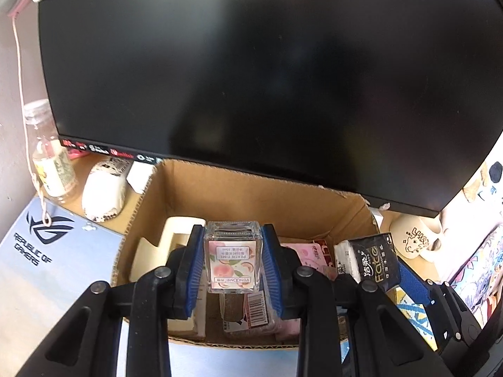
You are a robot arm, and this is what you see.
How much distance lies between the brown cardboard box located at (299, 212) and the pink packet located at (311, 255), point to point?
about 5.3 cm
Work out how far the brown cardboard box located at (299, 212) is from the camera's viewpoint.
about 24.4 cm
